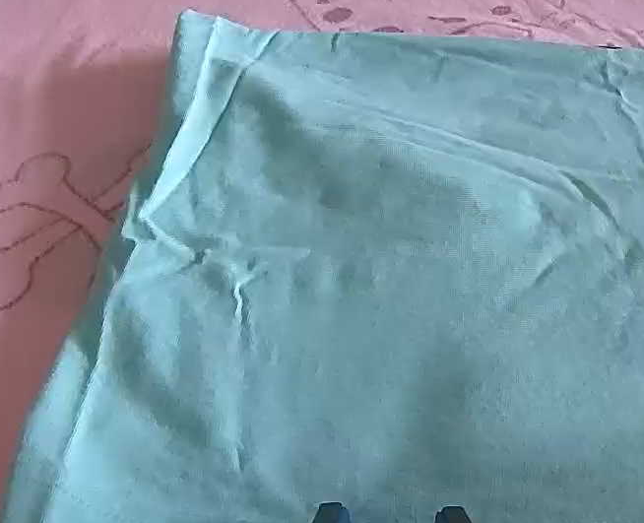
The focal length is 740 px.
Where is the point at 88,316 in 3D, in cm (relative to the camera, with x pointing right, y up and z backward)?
(-6.2, -1.3, -18.7)

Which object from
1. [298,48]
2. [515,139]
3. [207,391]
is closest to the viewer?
[207,391]

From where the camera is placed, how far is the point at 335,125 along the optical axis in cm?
24.0

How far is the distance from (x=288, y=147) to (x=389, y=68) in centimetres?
7.3

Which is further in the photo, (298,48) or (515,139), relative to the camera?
(298,48)

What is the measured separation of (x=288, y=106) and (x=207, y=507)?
14.0 centimetres

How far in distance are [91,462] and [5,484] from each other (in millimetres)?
28

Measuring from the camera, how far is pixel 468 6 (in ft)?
1.103

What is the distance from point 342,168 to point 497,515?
0.118 meters

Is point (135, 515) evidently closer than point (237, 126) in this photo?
Yes

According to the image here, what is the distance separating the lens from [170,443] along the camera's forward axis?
165 mm

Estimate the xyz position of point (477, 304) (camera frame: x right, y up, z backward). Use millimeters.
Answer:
(42, -11, -195)

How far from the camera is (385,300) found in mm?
196

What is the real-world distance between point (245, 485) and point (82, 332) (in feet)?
0.202

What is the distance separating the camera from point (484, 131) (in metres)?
0.252

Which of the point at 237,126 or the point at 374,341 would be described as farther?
the point at 237,126

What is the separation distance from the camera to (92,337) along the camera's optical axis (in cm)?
18.3

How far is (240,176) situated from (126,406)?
0.275 ft

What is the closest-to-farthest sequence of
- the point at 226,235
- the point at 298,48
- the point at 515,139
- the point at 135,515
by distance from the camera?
the point at 135,515 < the point at 226,235 < the point at 515,139 < the point at 298,48

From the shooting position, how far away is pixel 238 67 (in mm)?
264

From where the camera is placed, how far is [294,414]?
17.2 cm

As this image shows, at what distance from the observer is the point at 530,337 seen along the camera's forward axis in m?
0.188

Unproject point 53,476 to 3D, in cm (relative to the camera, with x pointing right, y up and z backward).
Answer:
(-6.2, -4.7, -15.4)
